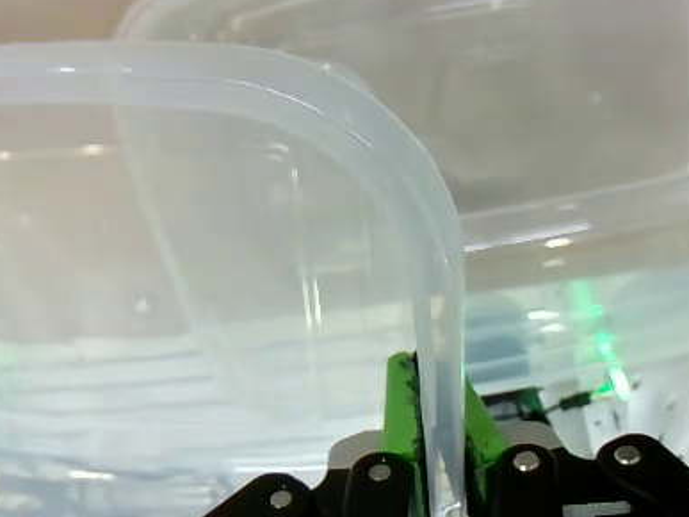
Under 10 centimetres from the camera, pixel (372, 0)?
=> no
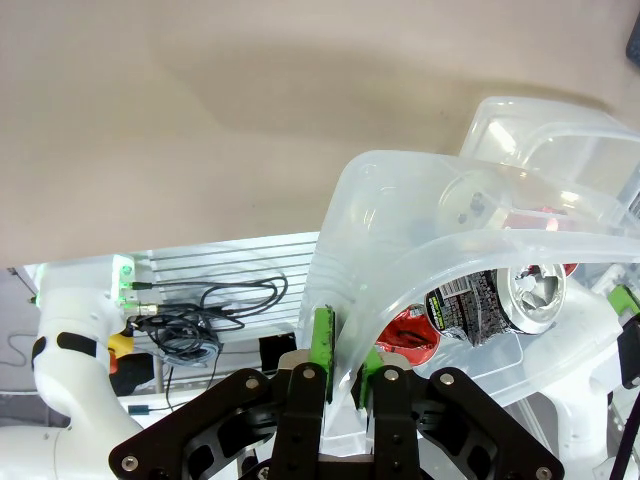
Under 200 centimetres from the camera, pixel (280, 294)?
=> yes
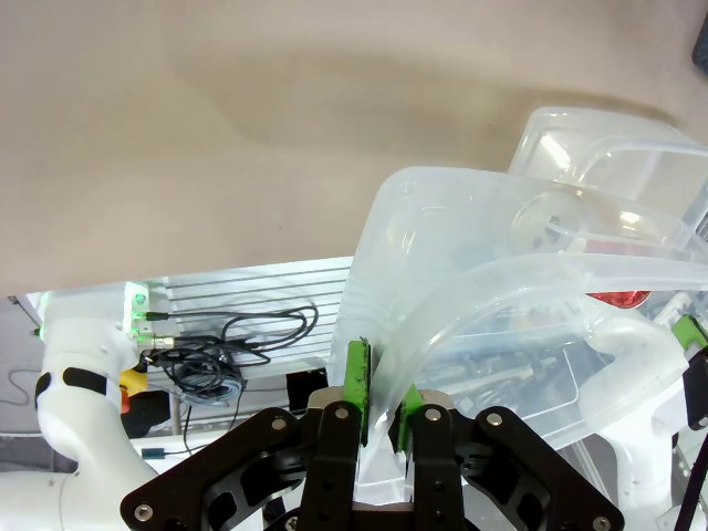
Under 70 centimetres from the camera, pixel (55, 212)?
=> yes
